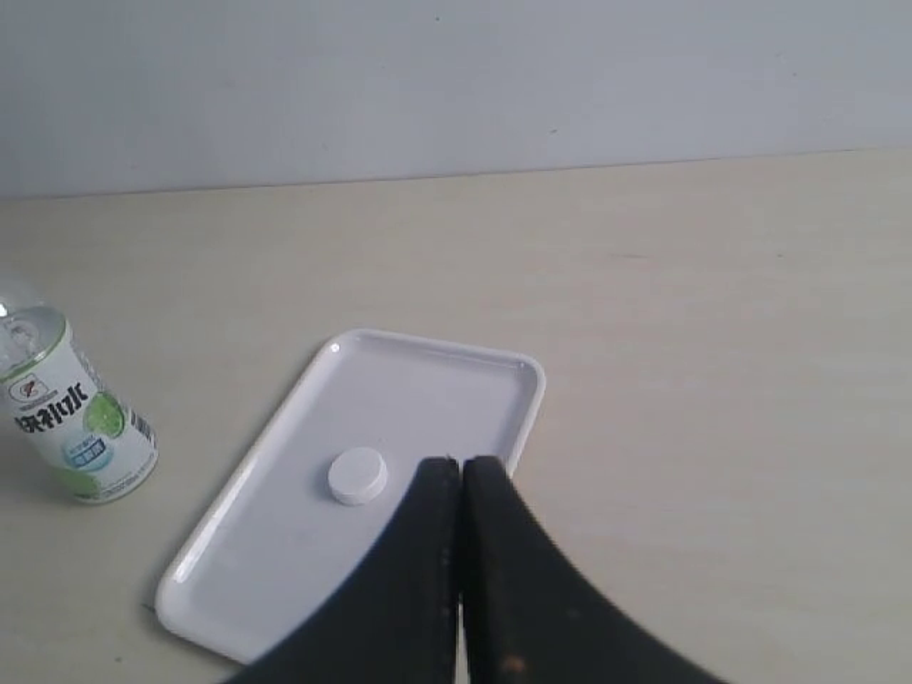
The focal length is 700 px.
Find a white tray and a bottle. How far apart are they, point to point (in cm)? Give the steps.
White tray: pixel (274, 547), depth ≈ 47.1 cm
Bottle: pixel (96, 442), depth ≈ 49.4 cm
Gap across the image ≈ 14.6 cm
Depth gap = 49.4 - 47.1 = 2.3 cm
Distance = √(gap across the image² + depth gap²) = √(14.6² + 2.3²) = 14.8 cm
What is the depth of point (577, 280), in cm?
60.2
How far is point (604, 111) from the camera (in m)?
0.673
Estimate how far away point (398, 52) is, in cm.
67.0
